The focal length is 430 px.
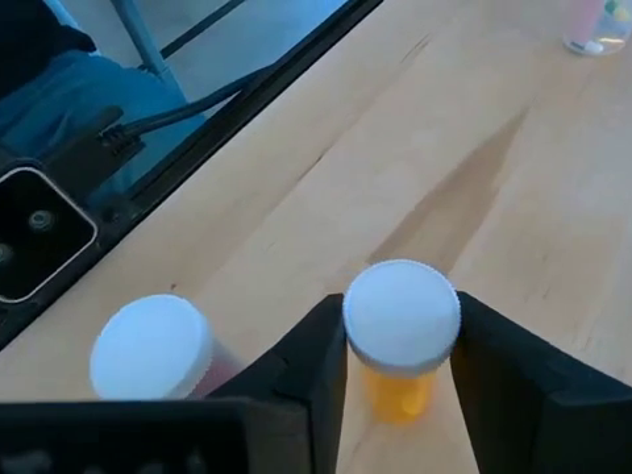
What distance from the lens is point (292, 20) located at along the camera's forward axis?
1.715m

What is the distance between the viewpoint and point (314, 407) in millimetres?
64

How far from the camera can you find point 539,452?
57 millimetres

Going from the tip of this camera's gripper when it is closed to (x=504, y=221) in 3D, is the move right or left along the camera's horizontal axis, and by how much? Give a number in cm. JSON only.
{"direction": "right", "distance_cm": 5.6}

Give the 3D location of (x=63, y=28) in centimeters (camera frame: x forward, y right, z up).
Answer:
(60.4, -33.5, 27.9)

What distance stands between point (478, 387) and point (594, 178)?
14.0 cm

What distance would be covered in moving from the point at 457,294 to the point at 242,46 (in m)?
1.749

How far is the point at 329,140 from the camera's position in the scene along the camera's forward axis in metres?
0.214

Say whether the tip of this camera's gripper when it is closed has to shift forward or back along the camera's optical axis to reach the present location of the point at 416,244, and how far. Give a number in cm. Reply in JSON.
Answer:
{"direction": "forward", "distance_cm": 6.4}

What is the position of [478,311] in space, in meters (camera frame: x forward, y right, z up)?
(0.089, 0.035, -0.016)

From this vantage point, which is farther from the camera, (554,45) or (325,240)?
(554,45)

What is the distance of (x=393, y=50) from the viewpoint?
24.7 cm

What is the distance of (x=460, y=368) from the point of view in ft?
0.289

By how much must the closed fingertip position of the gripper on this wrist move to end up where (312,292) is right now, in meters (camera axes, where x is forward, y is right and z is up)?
(0.061, -0.023, -0.003)

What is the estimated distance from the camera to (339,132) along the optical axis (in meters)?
0.216

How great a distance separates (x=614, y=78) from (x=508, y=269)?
131 millimetres

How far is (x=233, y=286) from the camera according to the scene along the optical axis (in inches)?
6.97

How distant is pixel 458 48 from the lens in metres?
0.238

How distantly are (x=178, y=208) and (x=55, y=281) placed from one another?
57 millimetres

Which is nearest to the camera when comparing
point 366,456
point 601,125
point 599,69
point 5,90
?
point 366,456

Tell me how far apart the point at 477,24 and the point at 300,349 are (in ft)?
0.815

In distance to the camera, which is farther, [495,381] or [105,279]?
[105,279]

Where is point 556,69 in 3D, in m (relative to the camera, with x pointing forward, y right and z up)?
(0.215, 0.128, 0.090)

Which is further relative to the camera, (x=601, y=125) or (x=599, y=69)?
(x=599, y=69)

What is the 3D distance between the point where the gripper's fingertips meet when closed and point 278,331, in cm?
6.7

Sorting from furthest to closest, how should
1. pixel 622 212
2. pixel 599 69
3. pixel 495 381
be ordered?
pixel 599 69, pixel 622 212, pixel 495 381

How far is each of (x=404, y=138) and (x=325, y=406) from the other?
0.159 meters
